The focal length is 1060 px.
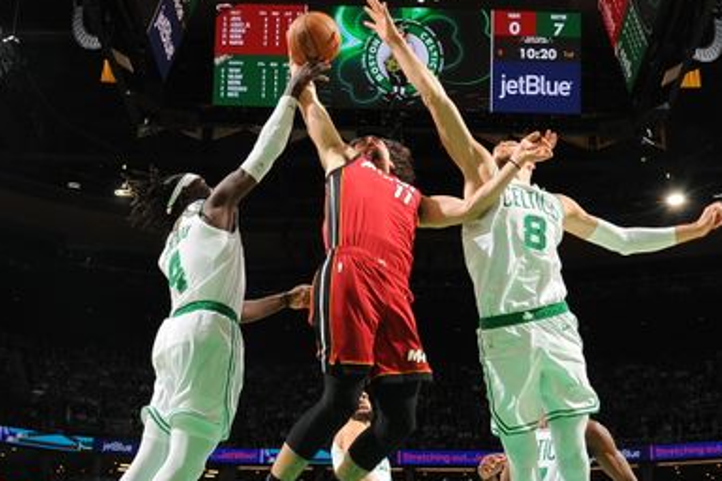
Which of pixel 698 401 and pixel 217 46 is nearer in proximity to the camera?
pixel 217 46

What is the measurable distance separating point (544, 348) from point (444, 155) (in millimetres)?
9894

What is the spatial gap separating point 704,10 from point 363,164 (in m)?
5.42

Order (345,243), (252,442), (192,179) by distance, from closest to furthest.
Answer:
1. (345,243)
2. (192,179)
3. (252,442)

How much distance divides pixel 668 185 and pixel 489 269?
1912 cm

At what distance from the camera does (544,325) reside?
5272mm

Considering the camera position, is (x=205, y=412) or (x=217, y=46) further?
(x=217, y=46)

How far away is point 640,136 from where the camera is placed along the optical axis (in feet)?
36.6

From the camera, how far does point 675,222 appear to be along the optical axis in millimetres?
25942

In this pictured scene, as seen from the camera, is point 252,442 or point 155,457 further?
point 252,442

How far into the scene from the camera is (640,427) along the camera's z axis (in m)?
32.0

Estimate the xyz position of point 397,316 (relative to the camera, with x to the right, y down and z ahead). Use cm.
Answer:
(17, 36, 499)

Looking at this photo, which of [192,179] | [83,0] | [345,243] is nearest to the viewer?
[345,243]

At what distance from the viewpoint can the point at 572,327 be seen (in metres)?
5.37

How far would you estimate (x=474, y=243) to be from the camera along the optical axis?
17.8 ft

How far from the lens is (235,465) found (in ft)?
104

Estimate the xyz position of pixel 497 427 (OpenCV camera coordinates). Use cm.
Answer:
(69, 95, 532)

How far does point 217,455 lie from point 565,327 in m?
27.2

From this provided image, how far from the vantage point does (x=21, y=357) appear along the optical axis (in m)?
33.5

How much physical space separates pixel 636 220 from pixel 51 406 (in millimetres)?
17552

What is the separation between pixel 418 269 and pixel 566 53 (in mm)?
19796

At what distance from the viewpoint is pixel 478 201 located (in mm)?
5062

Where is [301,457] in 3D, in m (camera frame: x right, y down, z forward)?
(-0.27, 0.98, 4.83)
